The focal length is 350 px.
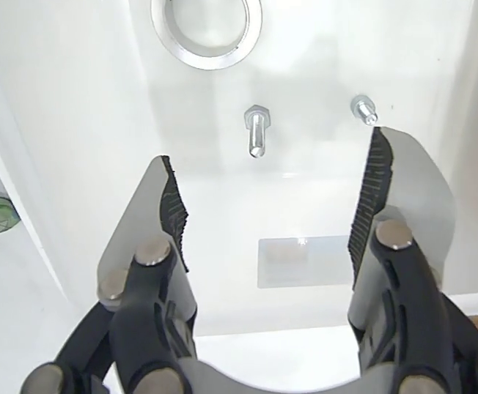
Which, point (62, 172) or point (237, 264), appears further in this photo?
point (237, 264)

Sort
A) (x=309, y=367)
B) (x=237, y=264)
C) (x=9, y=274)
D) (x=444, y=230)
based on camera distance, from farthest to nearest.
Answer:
(x=9, y=274) > (x=309, y=367) > (x=237, y=264) > (x=444, y=230)

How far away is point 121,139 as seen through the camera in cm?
21.1

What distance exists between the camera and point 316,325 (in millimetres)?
144

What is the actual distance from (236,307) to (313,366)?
9.21 inches

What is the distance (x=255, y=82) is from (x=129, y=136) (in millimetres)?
78

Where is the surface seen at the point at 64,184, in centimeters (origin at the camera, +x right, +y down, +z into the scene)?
(-10.6, -0.8, 23.3)

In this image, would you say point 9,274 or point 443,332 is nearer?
point 443,332

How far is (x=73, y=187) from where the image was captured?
23.3 cm

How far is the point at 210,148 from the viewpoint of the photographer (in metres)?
0.212

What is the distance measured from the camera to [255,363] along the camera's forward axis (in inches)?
13.61

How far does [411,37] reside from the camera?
0.533ft

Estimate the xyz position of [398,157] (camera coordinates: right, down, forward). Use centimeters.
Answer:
(4.6, -1.1, 9.8)

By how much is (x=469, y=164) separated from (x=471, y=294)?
78 millimetres

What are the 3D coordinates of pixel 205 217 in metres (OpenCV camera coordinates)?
(-0.024, 0.013, 0.245)

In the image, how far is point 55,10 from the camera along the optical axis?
0.561 ft

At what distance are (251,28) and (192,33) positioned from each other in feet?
0.107

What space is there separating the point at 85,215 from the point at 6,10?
0.124 m

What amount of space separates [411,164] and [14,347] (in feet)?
5.458

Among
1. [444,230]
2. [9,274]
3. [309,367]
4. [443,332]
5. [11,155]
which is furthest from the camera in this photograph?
[9,274]

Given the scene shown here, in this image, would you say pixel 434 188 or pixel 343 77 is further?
pixel 343 77

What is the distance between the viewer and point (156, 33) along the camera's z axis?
17.4 centimetres

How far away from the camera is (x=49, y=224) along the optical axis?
0.252 m
